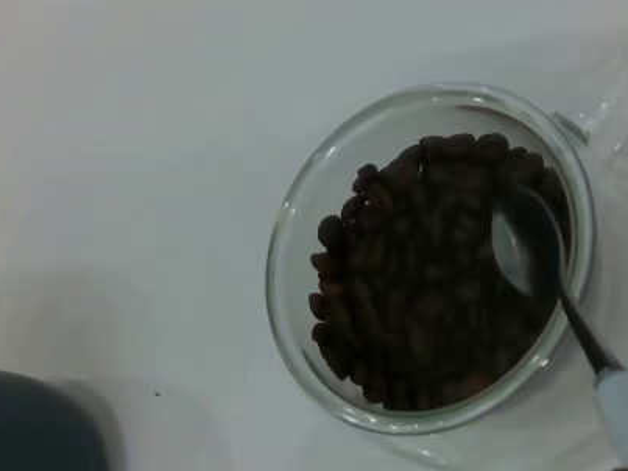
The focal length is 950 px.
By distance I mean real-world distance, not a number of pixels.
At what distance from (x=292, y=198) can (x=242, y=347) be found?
100 millimetres

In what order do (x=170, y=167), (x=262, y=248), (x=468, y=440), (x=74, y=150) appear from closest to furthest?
(x=468, y=440) → (x=262, y=248) → (x=170, y=167) → (x=74, y=150)

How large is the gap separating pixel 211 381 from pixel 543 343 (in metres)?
0.163

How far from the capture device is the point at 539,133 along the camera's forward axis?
0.748 feet

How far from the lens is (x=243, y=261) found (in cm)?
35.5

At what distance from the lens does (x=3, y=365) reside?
408 mm

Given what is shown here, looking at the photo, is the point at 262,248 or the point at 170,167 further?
the point at 170,167

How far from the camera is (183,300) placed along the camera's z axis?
0.365 metres

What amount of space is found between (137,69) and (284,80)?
0.083 metres

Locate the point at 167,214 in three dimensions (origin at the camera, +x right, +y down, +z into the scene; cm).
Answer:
(-5.9, -0.8, 38.5)

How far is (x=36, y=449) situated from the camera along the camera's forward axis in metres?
0.323

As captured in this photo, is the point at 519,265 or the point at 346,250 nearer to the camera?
the point at 519,265

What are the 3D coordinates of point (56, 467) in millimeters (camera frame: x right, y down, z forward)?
(-89, 80, 328)

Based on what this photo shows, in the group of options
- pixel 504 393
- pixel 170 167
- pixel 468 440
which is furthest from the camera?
pixel 170 167

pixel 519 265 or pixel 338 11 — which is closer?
pixel 519 265

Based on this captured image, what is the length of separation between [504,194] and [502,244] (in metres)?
0.013

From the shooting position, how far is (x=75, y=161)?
425 mm

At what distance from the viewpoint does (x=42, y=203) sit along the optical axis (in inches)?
16.87

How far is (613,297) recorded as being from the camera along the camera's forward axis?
0.274 m

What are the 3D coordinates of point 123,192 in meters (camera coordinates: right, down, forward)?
(-0.080, -0.018, 0.402)

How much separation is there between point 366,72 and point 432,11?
32 millimetres

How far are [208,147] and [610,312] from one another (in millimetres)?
179

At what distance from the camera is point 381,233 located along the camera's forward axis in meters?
0.252
